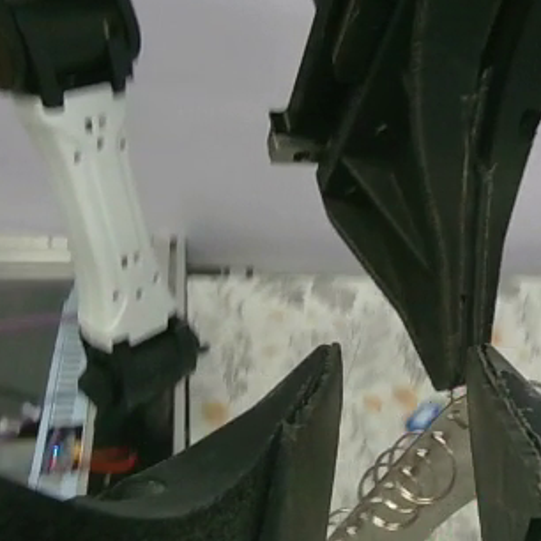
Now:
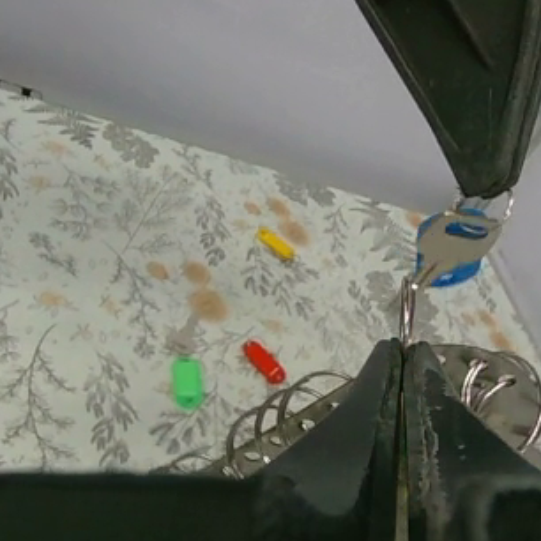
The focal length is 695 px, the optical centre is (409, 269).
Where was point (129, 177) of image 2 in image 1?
[337, 324]
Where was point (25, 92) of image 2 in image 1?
[249, 272]
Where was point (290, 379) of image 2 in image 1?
hidden
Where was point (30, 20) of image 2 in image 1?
[240, 215]
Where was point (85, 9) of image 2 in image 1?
[277, 195]
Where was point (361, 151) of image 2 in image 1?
[538, 234]
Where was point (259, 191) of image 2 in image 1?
hidden
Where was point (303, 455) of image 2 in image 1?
on the gripper
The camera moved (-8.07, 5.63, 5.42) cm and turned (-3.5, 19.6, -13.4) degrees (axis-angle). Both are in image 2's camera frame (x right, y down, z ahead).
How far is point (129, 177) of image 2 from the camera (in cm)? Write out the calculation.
In image 1: (337, 324)
Lens distortion: small
Corrected for the turn = (337, 324) rotated by (3.5, -19.6, 13.4) degrees = (73, 235)
Disparity in y = 235 - 177 = 58 px
Pixels from centre = 235 - 269 = -34 px
Depth = (focal length × move down - pixels from centre × move ahead) / disparity = (695 × 5.63 - (-34) × 5.42) / 58 = (3912.85 - (-184.28)) / 58 = 4097.13 / 58 = 70.6 cm
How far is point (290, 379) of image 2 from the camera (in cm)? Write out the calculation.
In image 1: hidden, so can't triangulate
Estimated depth ≈ 63.7 cm
